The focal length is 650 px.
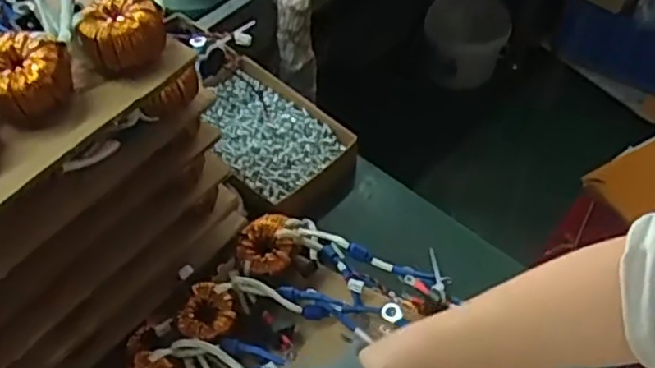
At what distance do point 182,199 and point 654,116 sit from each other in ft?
5.21

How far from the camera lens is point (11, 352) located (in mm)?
526

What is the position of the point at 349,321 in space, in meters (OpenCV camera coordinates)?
(0.020, 0.131, 0.613)

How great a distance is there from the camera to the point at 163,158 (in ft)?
1.90

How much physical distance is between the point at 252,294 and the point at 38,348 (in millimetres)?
198

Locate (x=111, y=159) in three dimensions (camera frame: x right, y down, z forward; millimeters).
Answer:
(-172, -19, 519)

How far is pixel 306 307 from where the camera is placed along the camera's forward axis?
61.6 centimetres

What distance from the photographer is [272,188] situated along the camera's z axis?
747 mm

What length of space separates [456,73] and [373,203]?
1.19 metres

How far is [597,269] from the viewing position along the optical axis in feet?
1.38

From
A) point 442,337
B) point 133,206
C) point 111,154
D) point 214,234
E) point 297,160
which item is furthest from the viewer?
point 297,160

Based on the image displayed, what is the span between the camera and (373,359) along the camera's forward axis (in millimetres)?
423

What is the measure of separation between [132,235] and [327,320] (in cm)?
19.8

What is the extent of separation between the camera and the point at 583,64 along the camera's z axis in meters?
1.81

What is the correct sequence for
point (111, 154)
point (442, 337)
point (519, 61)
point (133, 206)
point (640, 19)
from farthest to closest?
point (519, 61) > point (640, 19) > point (133, 206) > point (111, 154) > point (442, 337)

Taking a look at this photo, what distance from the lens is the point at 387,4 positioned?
1.75m

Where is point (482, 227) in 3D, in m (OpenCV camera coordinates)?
(0.522, 0.150, 2.219)

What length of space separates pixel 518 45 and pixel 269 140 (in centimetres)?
136.5

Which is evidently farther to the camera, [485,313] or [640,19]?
[640,19]

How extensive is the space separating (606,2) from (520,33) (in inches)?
10.63

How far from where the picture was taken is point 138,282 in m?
0.63

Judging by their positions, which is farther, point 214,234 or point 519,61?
point 519,61

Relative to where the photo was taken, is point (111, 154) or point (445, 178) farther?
point (445, 178)
